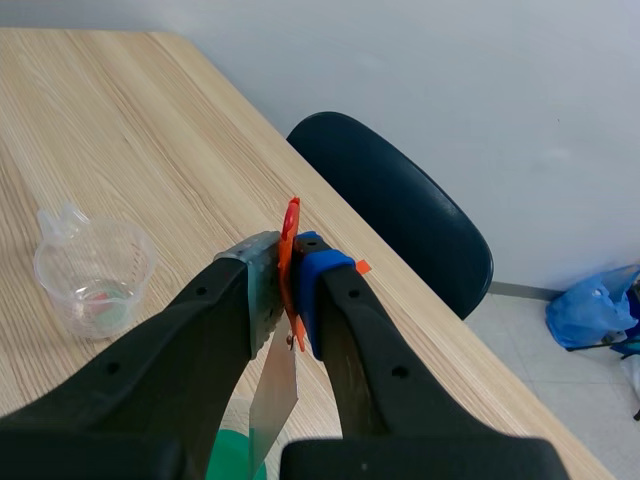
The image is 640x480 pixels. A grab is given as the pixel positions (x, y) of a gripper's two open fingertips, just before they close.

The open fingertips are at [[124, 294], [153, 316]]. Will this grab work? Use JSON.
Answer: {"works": true}

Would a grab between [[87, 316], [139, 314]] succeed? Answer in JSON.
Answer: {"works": false, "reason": "too_narrow"}

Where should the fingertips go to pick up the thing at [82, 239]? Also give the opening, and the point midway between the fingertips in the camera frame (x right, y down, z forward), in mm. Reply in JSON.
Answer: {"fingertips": [[20, 257], [91, 266]], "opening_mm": 57, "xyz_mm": [-245, 23, 353]}

